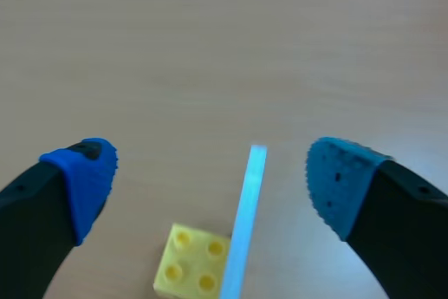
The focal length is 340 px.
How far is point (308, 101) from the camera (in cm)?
22.7
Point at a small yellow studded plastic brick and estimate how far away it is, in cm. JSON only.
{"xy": [188, 277], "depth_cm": 15.3}
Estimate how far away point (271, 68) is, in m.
0.246
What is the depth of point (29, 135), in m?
0.226
